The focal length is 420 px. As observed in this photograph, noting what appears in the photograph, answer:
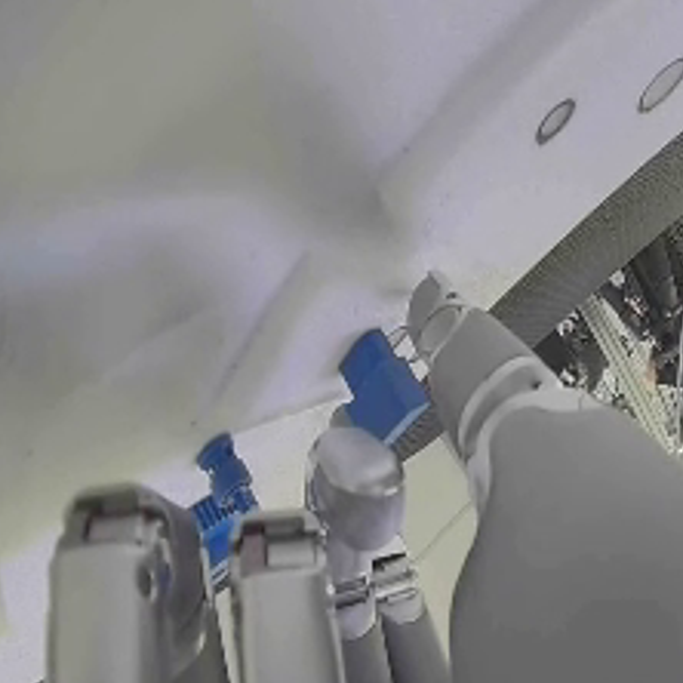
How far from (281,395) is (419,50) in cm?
10.0

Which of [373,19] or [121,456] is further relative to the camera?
[121,456]

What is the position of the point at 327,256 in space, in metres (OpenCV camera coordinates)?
(-0.004, -0.016, 0.102)

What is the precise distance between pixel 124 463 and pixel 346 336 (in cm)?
7.3

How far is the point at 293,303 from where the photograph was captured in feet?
0.353

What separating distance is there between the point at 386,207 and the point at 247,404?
6.7 centimetres

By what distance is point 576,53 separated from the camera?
79 mm

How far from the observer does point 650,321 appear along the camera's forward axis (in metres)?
0.587

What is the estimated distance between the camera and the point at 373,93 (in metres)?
0.071

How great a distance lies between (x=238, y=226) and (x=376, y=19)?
0.119ft

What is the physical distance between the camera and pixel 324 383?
159 mm

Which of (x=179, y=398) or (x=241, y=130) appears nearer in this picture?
(x=241, y=130)

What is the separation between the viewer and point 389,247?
0.113 m

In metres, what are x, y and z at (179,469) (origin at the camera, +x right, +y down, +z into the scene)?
(-0.055, 0.031, 0.135)

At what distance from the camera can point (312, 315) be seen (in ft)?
0.384

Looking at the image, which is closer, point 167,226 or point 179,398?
point 167,226

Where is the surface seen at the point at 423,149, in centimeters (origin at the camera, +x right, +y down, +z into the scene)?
(1.6, -3.4, 8.8)

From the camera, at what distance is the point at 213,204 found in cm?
7.1

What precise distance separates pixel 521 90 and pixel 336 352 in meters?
0.087

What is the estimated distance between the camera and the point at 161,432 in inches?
4.32

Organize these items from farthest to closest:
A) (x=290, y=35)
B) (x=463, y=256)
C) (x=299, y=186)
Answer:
(x=463, y=256) → (x=299, y=186) → (x=290, y=35)

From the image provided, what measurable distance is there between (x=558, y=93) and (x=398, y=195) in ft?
0.144

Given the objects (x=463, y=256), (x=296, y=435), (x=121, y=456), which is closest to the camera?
(x=121, y=456)
